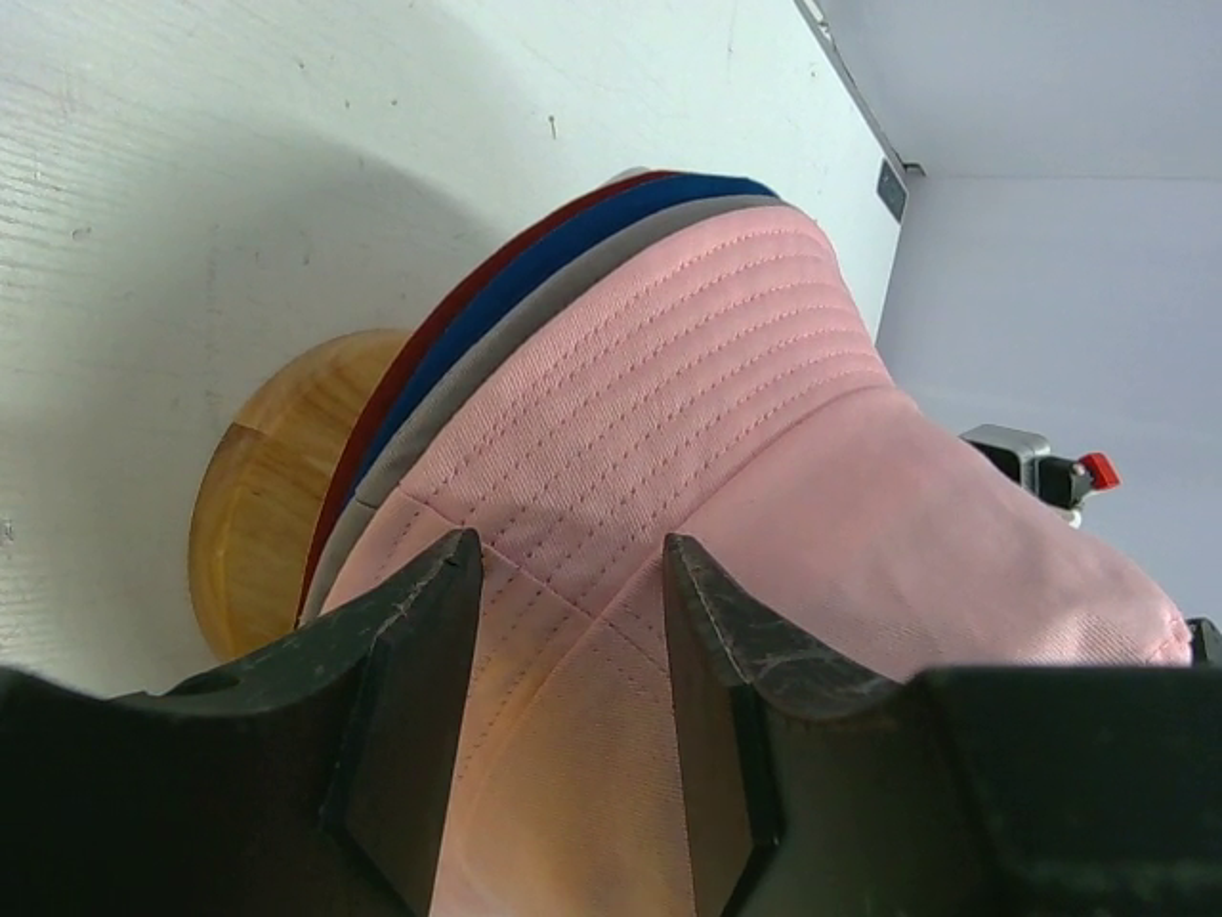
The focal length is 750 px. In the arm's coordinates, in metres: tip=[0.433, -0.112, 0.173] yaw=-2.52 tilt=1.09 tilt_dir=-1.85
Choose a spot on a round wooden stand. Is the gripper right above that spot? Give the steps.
Round wooden stand: pixel (268, 497)
Spot straight below the gripper: (548, 544)
Gap right in the image: about 0.019 m (as if seen from straight overhead; perspective puts the point's pixel left of the landing spot)
Gap up in the image: about -0.022 m (as if seen from straight overhead; perspective puts the point's pixel above the landing spot)
Image right, in the arm's axes = (cos(yaw), sin(yaw)) = (cos(-2.52), sin(-2.52)) = (-0.813, -0.582)
Image up, in the arm's axes = (-sin(yaw), cos(yaw)) = (0.582, -0.813)
Move = gap right * image right + gap up * image up = 0.019 * (-0.813, -0.582) + (-0.022) * (0.582, -0.813) = (-0.028, 0.007) m
New position = tip + move = (0.433, -0.112) + (-0.028, 0.007) = (0.405, -0.105) m
Length of the move = sqrt((-0.028)^2 + 0.007^2) = 0.029 m
Lined up (within 0.02 m)? 0.029 >= 0.02, so no
